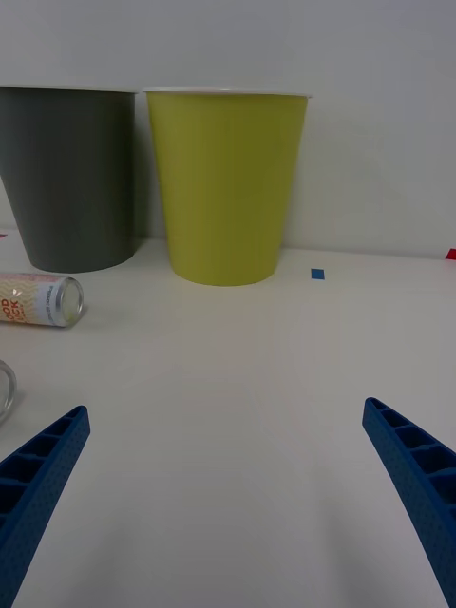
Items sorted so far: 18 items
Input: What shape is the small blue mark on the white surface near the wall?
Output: Square
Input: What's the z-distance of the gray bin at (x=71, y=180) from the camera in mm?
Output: approx. 457 mm
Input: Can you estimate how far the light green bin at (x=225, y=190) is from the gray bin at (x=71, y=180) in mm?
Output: approx. 193 mm
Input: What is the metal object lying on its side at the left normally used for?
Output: Holding a drink
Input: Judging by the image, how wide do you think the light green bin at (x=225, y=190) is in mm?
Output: approx. 169 mm
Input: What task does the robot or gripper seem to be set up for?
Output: Sorting items into containers
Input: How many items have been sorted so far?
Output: 18 items
